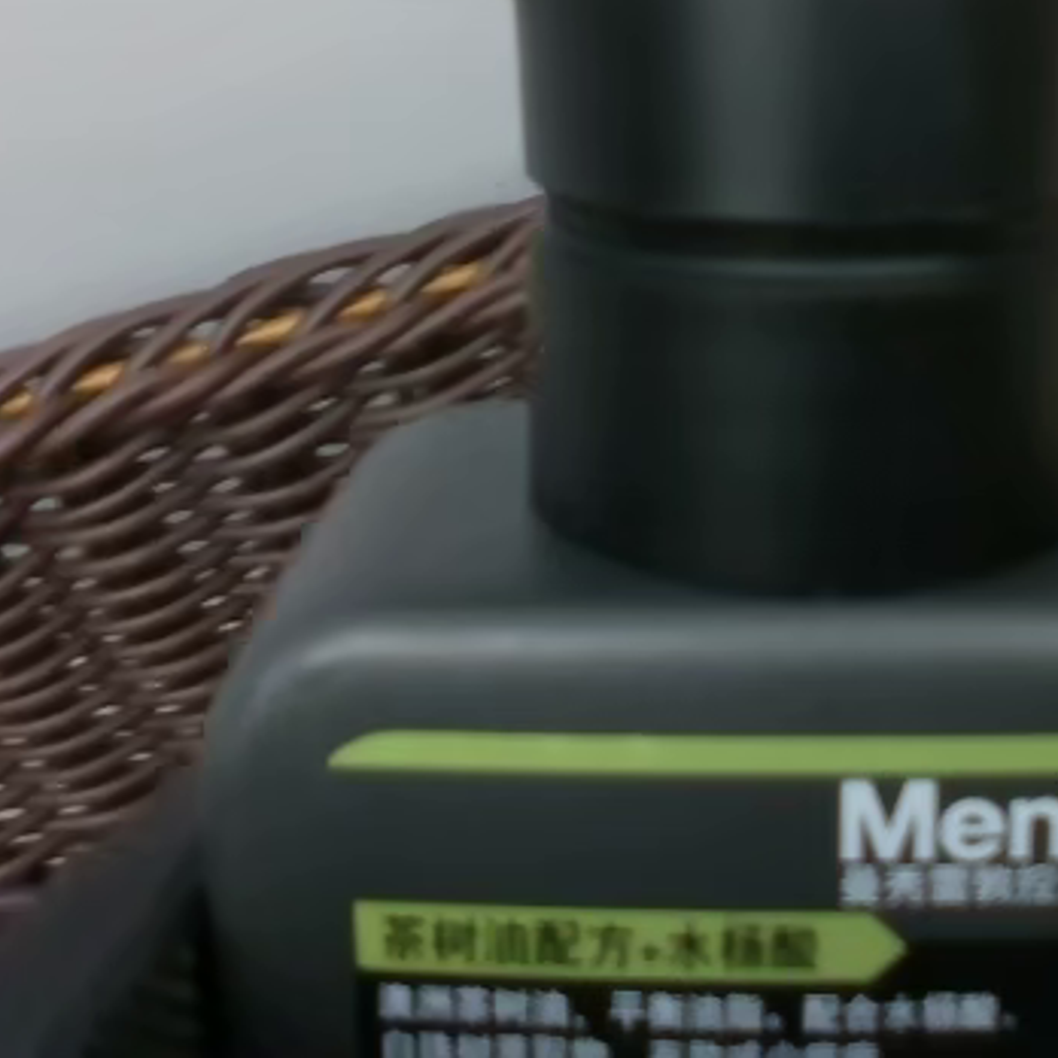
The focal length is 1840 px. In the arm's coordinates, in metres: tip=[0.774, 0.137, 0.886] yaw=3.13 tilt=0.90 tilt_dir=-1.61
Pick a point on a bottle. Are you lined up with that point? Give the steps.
Bottle: pixel (831, 600)
Going straight down, the gripper lands at: (806, 791)
Offset right in the picture ≈ 0.000 m
Offset up in the picture ≈ 0.002 m
Picture right, in the arm's axes = (cos(yaw), sin(yaw)) = (cos(3.13), sin(3.13)) = (-1.000, 0.012)
Picture up, in the arm's axes = (-sin(yaw), cos(yaw)) = (-0.012, -1.000)
Move = offset right × picture right + offset up × picture up = 0.000 × (-1.000, 0.012) + 0.002 × (-0.012, -1.000) = (0.000, -0.002) m
Target = tip + move = (0.774, 0.137) + (0.000, -0.002) = (0.774, 0.135) m
Distance to move = √(0.000² + (-0.002)²) = 0.002 m
Lined up (within 0.02 m)? 0.002 < 0.02, so yes
